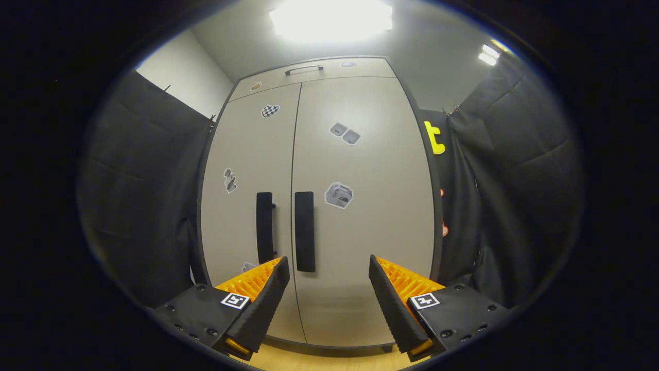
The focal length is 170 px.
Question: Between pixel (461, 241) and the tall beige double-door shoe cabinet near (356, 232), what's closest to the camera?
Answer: The tall beige double-door shoe cabinet near (356, 232)

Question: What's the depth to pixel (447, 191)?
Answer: Approx. 74.1 centimeters

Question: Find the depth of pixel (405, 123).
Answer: Approx. 29.0 centimeters

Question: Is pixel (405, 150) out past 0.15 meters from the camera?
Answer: Yes

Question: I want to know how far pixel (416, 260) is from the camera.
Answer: Approx. 24.1 centimeters

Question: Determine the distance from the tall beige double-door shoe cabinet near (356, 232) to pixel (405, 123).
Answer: Approx. 25.9 centimeters

